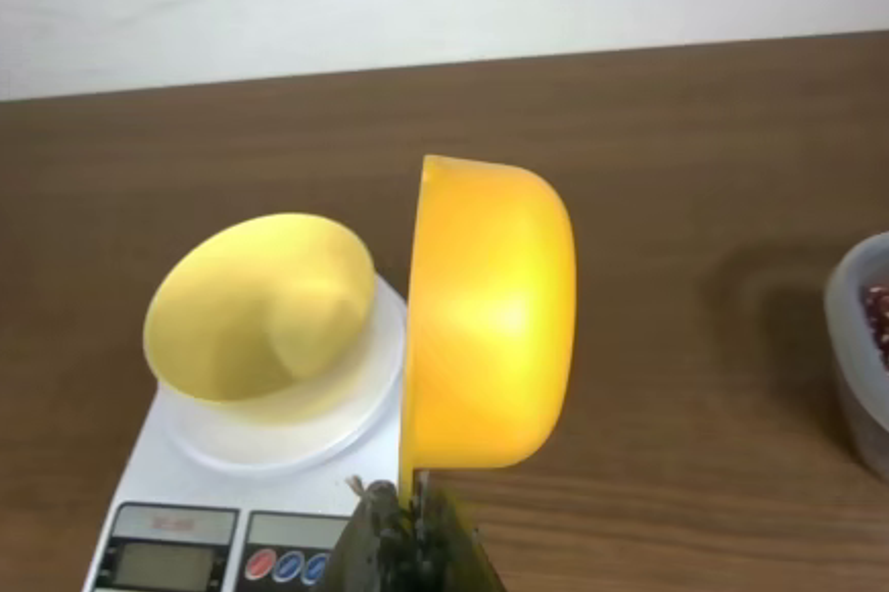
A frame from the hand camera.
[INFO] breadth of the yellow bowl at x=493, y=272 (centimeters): 2.4
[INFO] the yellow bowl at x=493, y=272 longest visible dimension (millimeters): 45
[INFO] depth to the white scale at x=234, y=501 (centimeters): 33.3
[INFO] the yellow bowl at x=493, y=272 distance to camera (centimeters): 9.2
